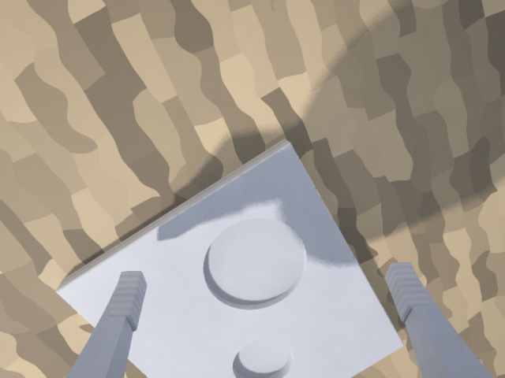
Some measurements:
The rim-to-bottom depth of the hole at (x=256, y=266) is 0.3 cm.
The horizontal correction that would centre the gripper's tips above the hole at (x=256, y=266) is 1.1 cm.
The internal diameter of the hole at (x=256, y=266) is 4.6 cm.
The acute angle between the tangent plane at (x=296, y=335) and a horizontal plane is 0 degrees.
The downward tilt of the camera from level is 68 degrees.
